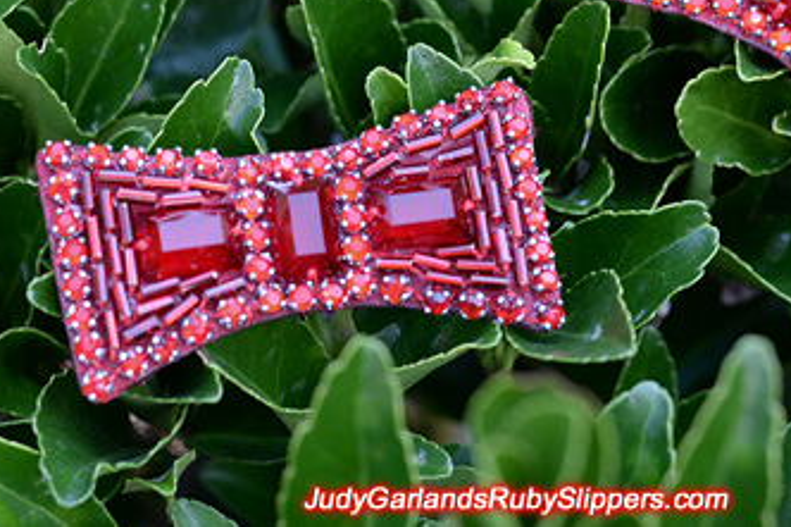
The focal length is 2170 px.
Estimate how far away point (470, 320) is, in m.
0.325
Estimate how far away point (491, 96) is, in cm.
32.0
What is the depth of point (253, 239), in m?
0.317
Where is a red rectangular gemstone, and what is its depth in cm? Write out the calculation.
Location: (182, 242)
Edges: (134, 242), (234, 253)
Span in the image = sqrt((234 - 134)**2 + (253 - 242)**2) = 101 px
Physical span ~ 1.5 cm
Depth = focal length * physical span / span in the image = 2170 * 1.5 / 101 = 32.2 cm
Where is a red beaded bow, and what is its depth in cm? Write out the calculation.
Location: (299, 234)
Edges: (55, 268), (542, 201)
Span in the image = sqrt((542 - 55)**2 + (268 - 201)**2) = 492 px
Physical span ~ 7.2 cm
Depth = focal length * physical span / span in the image = 2170 * 7.2 / 492 = 31.8 cm
